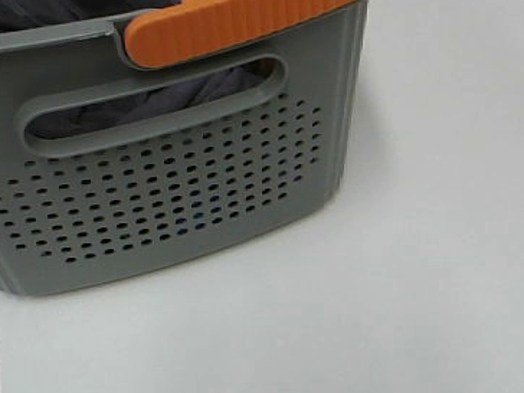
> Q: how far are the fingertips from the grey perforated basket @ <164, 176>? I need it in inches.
9.4 in
